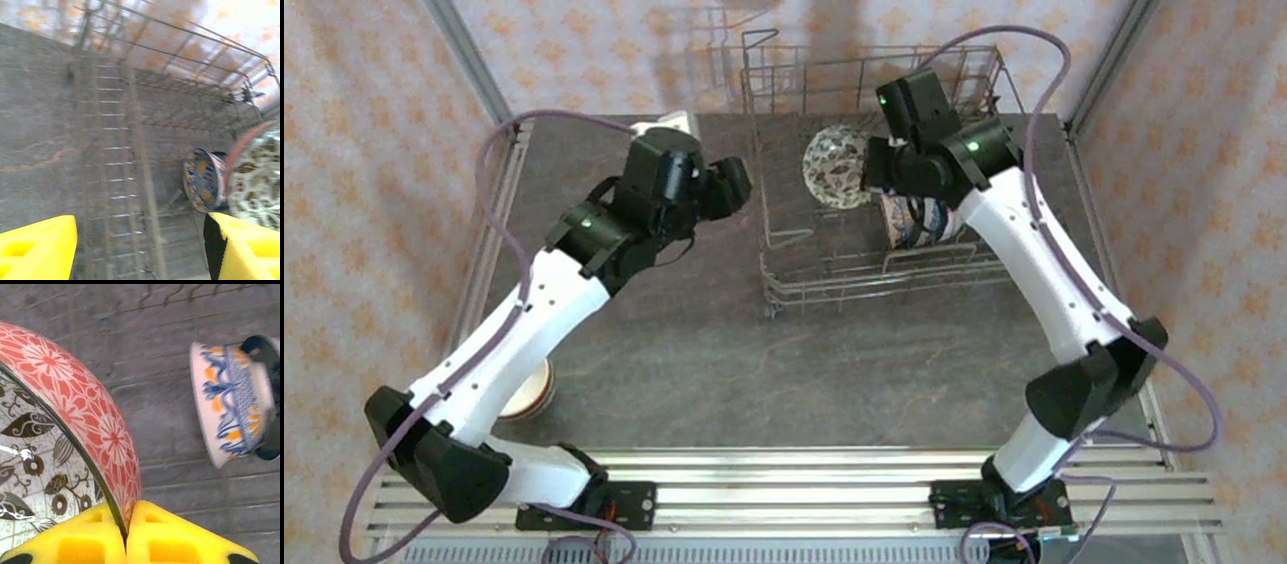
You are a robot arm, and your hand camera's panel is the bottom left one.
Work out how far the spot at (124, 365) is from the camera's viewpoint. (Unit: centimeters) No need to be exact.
The camera is 40 cm from the spot at (124, 365).
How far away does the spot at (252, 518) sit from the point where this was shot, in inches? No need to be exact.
14 in, roughly.
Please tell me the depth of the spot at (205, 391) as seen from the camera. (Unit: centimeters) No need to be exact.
25 cm, roughly.
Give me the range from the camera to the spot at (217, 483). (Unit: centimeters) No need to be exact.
Maybe 37 cm.
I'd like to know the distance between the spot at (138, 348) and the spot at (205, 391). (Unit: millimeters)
Best guess: 180 mm.
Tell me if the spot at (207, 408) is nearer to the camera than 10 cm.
no
